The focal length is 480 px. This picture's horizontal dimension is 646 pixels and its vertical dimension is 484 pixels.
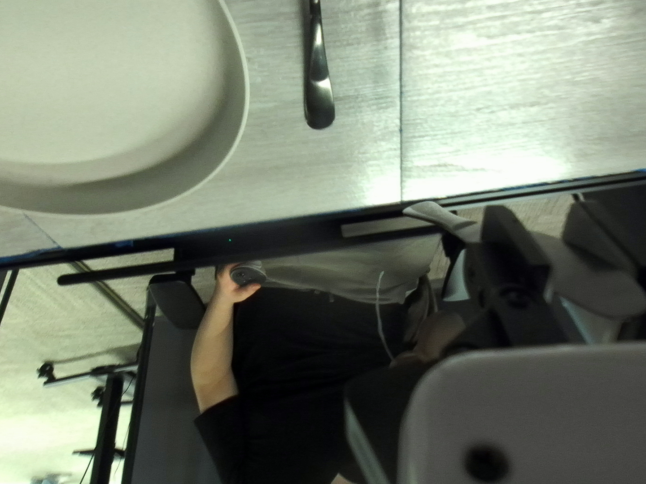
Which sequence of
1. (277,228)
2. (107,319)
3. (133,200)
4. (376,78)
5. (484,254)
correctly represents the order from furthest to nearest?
(107,319) > (277,228) > (133,200) > (376,78) > (484,254)

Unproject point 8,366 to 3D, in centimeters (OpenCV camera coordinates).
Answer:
(-105.4, 42.0, 167.9)

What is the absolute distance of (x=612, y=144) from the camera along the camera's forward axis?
1.273ft

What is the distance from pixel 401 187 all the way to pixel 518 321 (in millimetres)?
310

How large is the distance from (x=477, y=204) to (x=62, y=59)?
0.337 meters

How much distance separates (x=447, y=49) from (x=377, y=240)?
0.197m

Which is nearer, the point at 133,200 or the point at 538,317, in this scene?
the point at 538,317

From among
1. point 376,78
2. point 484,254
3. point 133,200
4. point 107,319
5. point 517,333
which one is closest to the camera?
point 517,333

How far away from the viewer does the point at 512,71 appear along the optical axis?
0.325 meters

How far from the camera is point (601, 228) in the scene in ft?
0.441

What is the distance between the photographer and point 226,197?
1.327ft

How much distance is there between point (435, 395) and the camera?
7.8 centimetres

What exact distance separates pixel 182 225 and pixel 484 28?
0.937ft

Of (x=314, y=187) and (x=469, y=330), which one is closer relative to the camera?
(x=469, y=330)

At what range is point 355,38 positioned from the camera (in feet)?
0.979

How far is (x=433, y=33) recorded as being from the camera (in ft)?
0.979

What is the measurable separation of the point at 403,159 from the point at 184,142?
0.168 m

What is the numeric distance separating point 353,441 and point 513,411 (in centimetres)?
3.9

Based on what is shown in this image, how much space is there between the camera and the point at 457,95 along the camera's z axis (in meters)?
0.338

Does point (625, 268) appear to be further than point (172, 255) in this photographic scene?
No

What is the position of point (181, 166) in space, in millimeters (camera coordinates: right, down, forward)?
(-104, -56, 360)

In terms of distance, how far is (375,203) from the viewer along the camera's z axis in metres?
0.425

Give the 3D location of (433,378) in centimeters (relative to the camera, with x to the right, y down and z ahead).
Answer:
(1.9, 2.3, 8.1)
